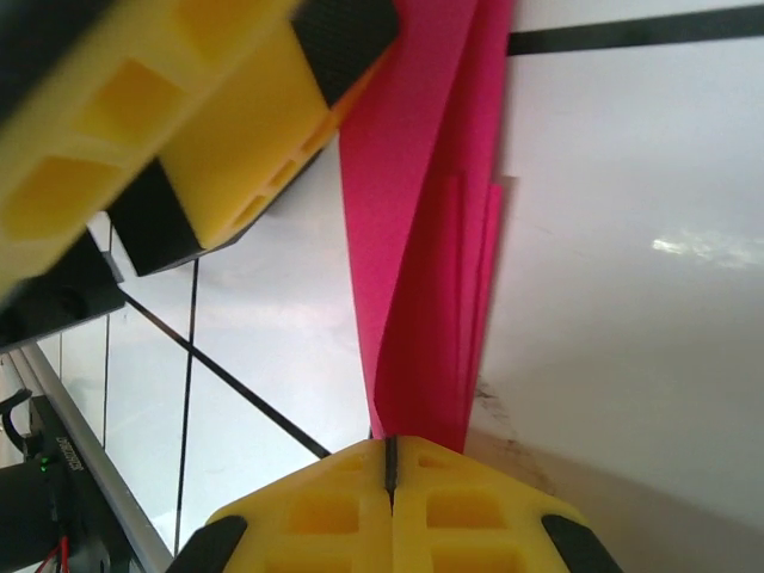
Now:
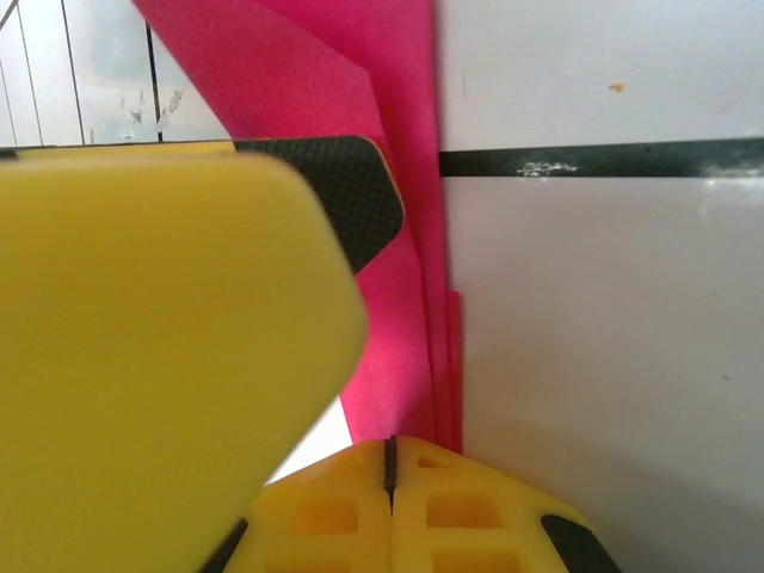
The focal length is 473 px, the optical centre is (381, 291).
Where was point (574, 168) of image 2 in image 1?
[682, 35]
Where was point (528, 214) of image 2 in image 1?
[624, 83]
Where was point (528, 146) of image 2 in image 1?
[636, 17]
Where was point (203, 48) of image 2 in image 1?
out of view
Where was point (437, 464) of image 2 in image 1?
on the gripper
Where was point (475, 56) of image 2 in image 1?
out of view
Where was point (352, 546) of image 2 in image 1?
on the gripper
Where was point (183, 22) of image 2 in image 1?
out of view
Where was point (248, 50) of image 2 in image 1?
out of view
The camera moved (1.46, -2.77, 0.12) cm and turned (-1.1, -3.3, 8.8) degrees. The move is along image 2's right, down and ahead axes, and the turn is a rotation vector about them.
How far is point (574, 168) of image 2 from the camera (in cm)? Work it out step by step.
Same point in image 1: (682, 35)
Lens distortion: small
With the camera's turn undone = (682, 35) rotated by (1.1, 3.3, -8.8) degrees = (679, -34)
Disparity in y = -34 - 168 = -202 px
Pixels from centre = -34 - 291 = -325 px
Depth = (focal length · move down - pixels from centre · move ahead) / disparity = (473 · (-2.77) - (-325) · 0.12) / (-202) = (-1310.21 - (-39)) / (-202) = -1271.21 / (-202) = 6.3 cm
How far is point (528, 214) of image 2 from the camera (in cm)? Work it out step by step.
Same point in image 1: (624, 83)
Lens distortion: small
With the camera's turn undone = (624, 83) rotated by (1.1, 3.3, -8.8) degrees = (625, 27)
Disparity in y = 27 - 214 = -187 px
Pixels from centre = 27 - 291 = -264 px
Depth = (focal length · move down - pixels from centre · move ahead) / disparity = (473 · (-2.77) - (-264) · 0.12) / (-187) = (-1310.21 - (-31.68)) / (-187) = -1278.53 / (-187) = 6.8 cm
